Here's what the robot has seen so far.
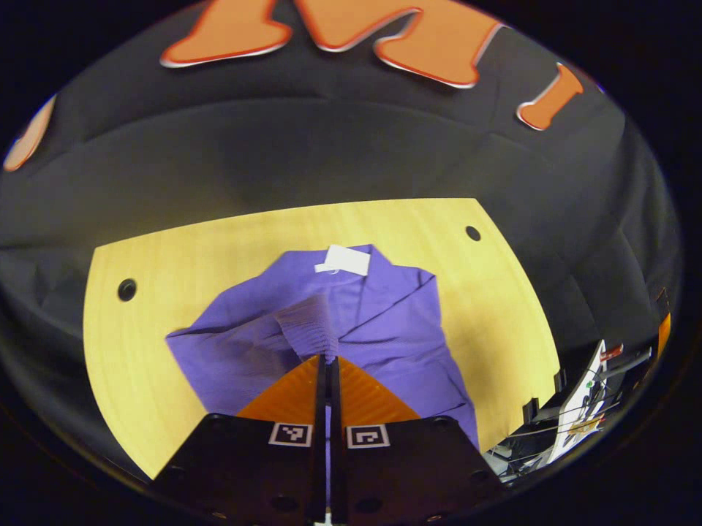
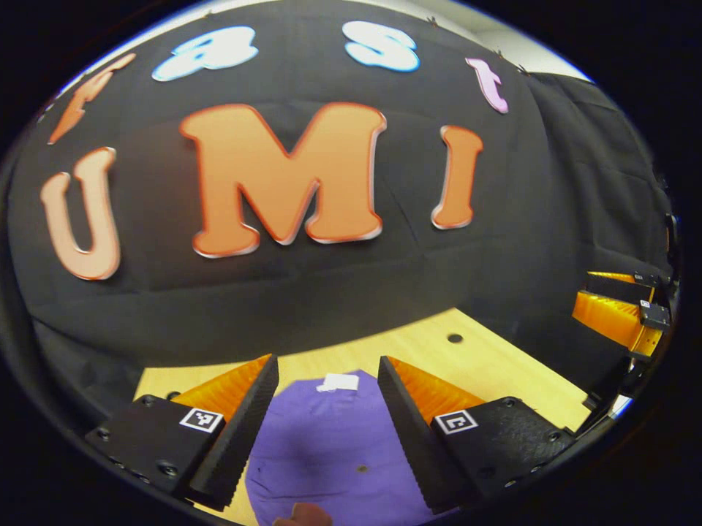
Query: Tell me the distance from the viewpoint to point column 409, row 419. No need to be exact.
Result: roughly 79 mm
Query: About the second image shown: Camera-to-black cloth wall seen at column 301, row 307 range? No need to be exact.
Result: roughly 558 mm
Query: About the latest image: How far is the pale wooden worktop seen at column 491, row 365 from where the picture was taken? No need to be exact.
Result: roughly 488 mm
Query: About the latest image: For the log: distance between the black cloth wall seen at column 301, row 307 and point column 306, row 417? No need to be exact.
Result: roughly 303 mm
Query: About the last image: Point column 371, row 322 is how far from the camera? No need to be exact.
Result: roughly 668 mm
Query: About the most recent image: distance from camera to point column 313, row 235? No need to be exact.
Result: roughly 473 mm
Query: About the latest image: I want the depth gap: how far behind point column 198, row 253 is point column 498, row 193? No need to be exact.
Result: roughly 248 mm
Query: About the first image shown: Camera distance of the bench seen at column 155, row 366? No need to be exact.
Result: roughly 270 mm
